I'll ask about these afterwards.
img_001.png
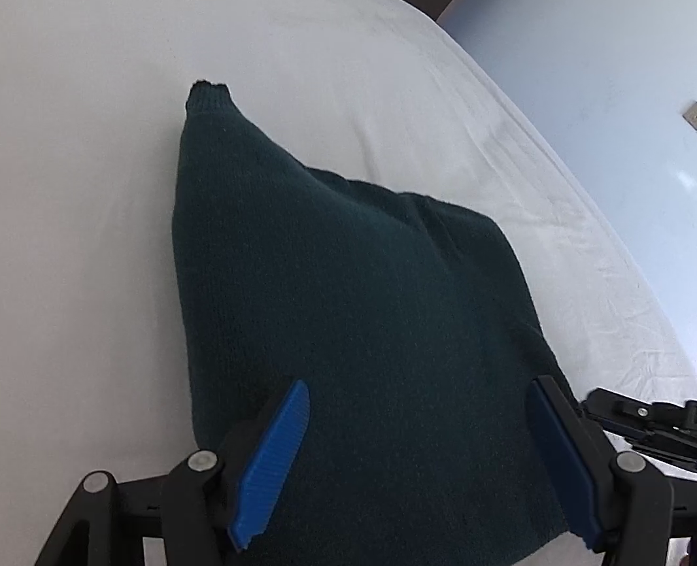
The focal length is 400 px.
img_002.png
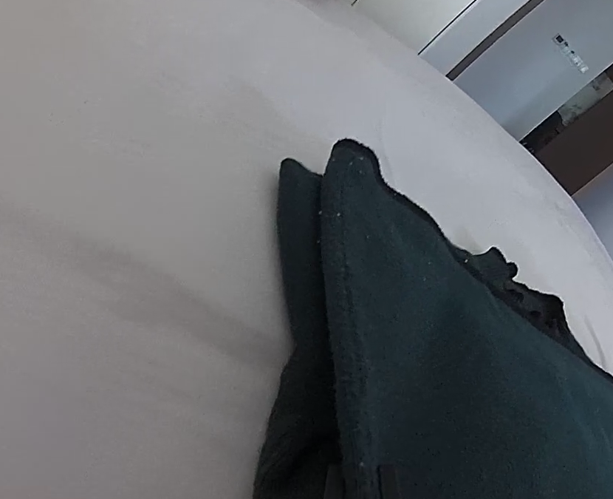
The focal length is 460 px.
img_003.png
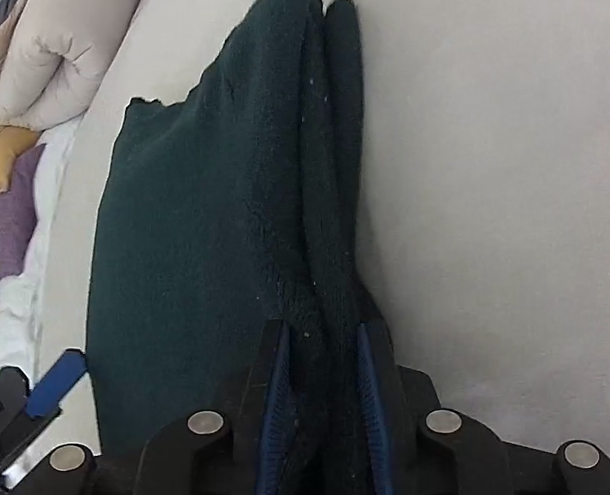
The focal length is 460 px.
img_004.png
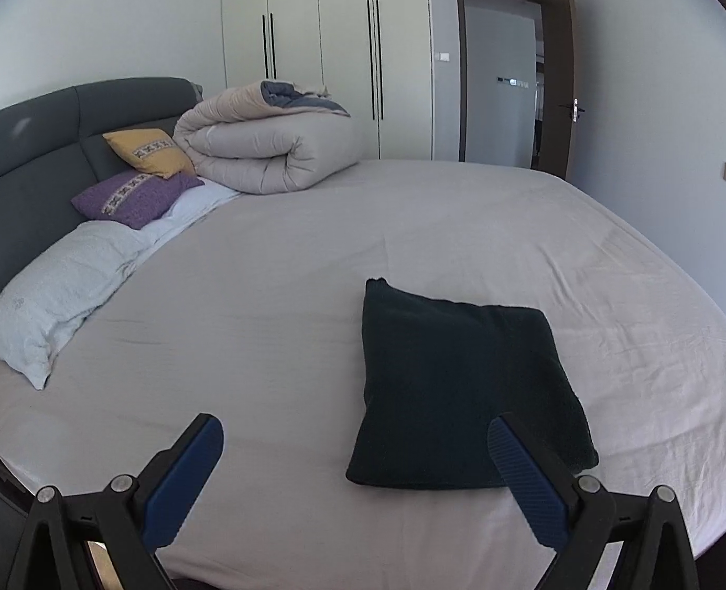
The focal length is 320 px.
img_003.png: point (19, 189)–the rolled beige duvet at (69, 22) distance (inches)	21
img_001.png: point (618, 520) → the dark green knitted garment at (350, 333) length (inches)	6
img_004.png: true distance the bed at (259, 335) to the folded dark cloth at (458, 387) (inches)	11
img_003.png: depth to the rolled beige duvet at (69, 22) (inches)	34
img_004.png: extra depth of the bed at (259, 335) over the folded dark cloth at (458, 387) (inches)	6
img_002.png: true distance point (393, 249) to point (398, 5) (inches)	81
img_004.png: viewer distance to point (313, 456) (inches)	11
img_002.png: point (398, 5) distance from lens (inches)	74
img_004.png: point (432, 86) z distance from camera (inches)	81
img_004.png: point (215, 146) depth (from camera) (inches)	43
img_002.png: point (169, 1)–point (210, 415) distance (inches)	17
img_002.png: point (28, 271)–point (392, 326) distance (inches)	5
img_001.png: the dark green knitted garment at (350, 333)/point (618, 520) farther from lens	dark green knitted garment at (350, 333)
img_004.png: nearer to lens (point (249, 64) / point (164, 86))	point (164, 86)
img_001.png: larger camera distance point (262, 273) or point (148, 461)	point (262, 273)
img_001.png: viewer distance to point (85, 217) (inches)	7
